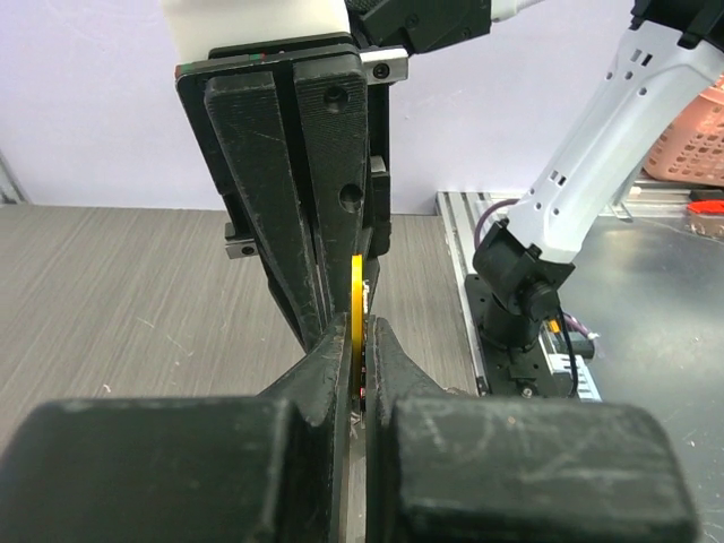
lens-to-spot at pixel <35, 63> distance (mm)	614
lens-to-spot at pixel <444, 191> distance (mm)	766
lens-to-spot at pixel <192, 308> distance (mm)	555
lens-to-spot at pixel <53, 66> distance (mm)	615
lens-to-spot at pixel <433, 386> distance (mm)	87
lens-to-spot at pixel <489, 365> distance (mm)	490
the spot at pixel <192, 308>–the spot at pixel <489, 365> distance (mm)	364
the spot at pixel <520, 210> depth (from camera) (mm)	419
